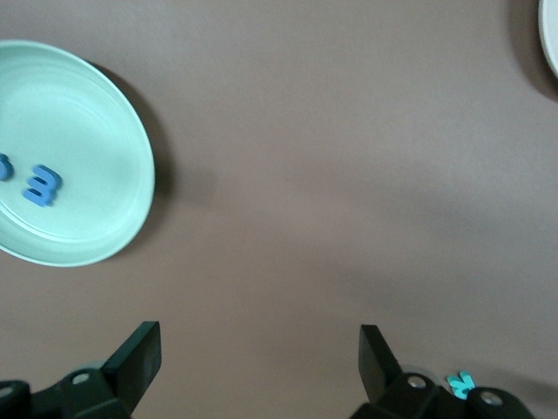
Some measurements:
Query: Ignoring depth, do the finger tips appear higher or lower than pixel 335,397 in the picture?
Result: The finger tips are higher in the picture.
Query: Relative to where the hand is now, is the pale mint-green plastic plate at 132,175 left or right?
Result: I'd say left.
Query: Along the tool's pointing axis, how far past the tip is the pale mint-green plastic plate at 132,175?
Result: 6 in more.
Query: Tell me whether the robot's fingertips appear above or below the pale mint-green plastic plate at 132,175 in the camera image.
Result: In the camera image, the robot's fingertips are below the pale mint-green plastic plate at 132,175.
